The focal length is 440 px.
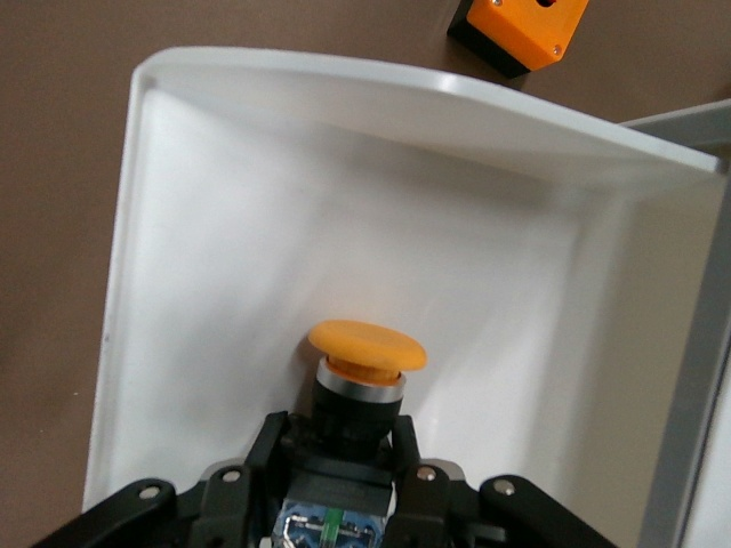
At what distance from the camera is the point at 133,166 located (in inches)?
5.15

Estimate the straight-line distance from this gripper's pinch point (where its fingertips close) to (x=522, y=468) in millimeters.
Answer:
82

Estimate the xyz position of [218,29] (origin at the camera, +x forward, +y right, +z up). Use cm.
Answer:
(32.2, -11.0, 18.1)

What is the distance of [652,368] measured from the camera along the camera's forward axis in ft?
0.468

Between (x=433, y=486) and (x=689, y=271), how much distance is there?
103mm

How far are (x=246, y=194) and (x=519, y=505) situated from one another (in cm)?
11.6

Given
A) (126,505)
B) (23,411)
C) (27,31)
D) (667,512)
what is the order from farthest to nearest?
(23,411), (27,31), (667,512), (126,505)

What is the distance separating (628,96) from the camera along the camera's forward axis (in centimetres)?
45.3

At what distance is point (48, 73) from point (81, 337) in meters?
0.184

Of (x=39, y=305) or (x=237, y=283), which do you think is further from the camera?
(x=39, y=305)

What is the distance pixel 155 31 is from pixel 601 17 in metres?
0.402

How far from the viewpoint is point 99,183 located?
31.3 centimetres

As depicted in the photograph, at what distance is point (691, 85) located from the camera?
47.9cm

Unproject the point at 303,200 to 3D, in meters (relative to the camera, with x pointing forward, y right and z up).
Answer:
(0.149, -0.022, 0.025)

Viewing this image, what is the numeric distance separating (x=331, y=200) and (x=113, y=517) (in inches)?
4.21

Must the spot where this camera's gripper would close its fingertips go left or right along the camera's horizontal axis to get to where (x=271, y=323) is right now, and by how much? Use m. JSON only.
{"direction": "left", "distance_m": 0.022}

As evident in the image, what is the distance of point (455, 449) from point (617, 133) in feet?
0.431

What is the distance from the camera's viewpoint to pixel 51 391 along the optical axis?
0.325m

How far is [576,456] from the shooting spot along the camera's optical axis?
0.166 metres

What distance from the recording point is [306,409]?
0.158 meters

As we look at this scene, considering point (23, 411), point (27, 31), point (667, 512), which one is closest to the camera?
point (667, 512)

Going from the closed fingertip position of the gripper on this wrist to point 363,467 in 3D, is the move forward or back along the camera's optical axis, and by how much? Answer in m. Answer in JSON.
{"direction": "back", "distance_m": 0.032}

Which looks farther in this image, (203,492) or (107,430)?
(107,430)

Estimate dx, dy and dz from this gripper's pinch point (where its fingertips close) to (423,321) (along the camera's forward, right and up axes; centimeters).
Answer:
(0.5, 3.2, 4.2)

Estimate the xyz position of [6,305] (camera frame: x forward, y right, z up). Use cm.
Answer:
(30.7, -25.4, -2.1)

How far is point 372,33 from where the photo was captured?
0.358m

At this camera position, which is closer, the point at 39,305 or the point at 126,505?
the point at 126,505
